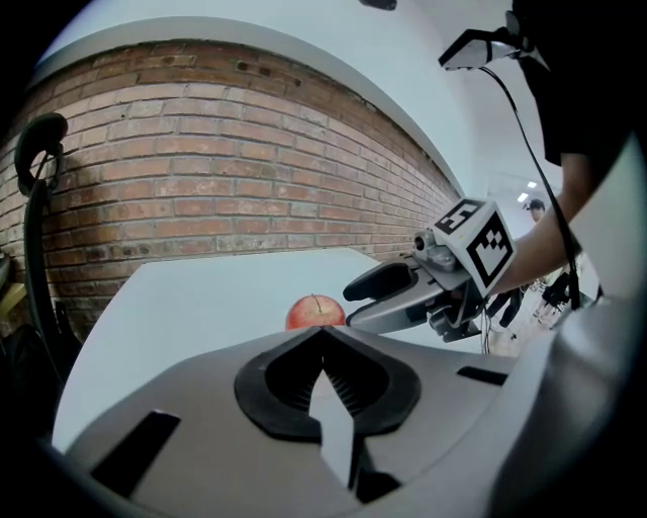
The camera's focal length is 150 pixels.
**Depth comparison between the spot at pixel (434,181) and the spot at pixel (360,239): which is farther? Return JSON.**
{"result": "spot at pixel (434,181)"}

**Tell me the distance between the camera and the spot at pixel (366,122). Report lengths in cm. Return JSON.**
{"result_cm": 55.6}

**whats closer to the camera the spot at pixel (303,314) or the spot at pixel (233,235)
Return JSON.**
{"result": "spot at pixel (303,314)"}

